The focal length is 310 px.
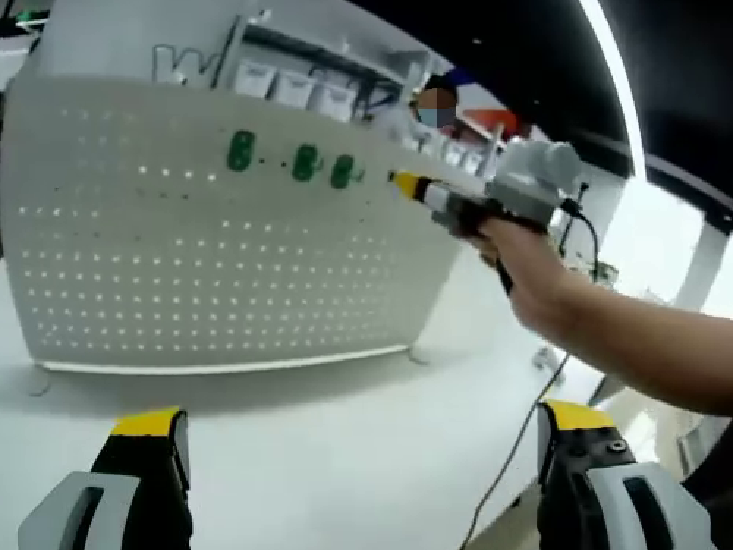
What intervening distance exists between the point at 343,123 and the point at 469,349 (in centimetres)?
60.3

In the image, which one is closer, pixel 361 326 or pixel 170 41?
pixel 361 326

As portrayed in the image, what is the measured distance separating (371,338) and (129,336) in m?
0.41

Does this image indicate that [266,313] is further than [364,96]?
No

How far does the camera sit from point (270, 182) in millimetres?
329

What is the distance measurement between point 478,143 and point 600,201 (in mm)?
2675

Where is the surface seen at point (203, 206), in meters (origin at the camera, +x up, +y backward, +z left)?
(0.074, -0.300, 0.177)

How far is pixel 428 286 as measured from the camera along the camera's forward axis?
58.4 centimetres

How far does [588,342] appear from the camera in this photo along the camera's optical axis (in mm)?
194

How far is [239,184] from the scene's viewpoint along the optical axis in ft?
1.02

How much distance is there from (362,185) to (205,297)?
0.25 metres

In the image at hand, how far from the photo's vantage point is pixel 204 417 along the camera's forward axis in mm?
335

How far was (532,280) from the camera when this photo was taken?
22.5 centimetres

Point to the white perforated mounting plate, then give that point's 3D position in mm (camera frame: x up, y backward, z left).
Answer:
(201,236), at (42, -315, 185)

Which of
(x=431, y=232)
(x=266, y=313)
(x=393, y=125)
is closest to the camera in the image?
(x=266, y=313)

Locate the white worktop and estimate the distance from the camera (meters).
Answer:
(326, 478), 0.321 meters

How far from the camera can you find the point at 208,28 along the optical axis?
1.70m

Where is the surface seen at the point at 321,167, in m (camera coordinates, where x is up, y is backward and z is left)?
(0.127, -0.354, 0.053)

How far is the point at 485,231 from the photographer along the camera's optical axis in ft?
0.87
